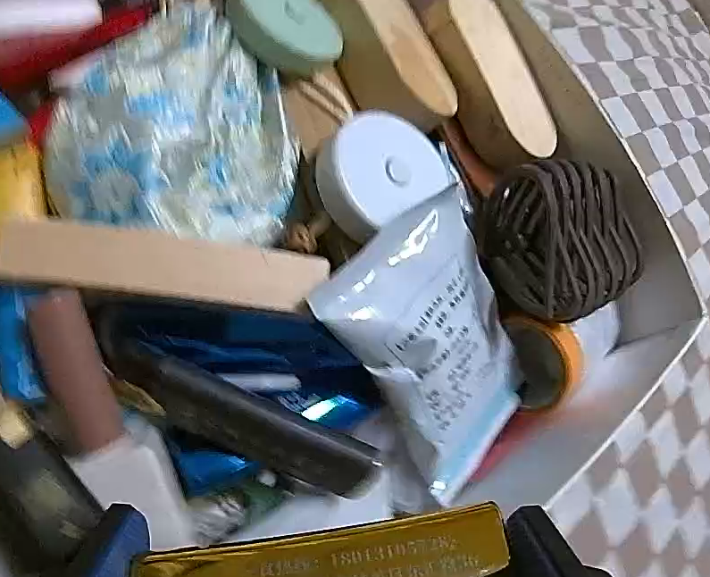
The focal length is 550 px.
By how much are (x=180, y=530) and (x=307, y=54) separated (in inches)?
6.60

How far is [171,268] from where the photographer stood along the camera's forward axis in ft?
0.48

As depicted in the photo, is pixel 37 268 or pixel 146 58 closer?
pixel 37 268

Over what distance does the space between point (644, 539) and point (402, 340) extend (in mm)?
277

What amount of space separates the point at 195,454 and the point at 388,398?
0.211 feet

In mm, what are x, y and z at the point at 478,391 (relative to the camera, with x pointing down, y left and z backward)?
(36, -45, -193)

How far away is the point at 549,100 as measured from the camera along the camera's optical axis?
246mm

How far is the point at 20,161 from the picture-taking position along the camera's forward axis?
14.8 cm

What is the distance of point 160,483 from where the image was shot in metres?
0.14

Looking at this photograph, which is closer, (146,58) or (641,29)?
(146,58)

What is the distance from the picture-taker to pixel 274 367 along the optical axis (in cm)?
16.2

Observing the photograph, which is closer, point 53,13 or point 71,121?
point 71,121

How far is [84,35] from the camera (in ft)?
0.62

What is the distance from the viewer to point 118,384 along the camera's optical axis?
0.14 m

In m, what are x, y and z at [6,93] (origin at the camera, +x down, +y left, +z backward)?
(-0.079, 0.129, -0.171)

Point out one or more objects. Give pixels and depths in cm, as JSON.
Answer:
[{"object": "gold bar-shaped case", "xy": [324, 572], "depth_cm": 9.6}]

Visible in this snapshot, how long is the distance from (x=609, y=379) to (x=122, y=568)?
0.20 meters

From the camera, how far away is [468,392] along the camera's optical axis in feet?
0.62
